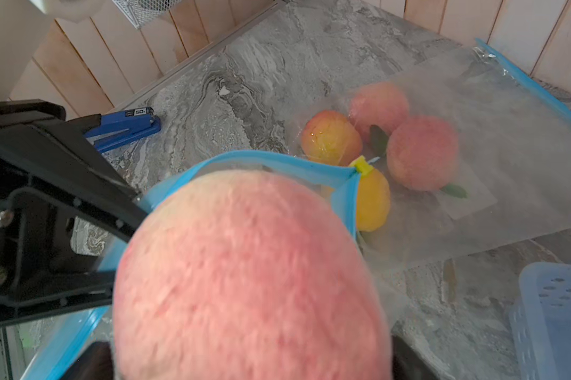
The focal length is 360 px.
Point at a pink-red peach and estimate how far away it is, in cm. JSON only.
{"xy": [255, 352], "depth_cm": 6.9}
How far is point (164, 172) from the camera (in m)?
0.55
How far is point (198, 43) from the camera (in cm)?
76.4
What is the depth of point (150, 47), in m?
0.72
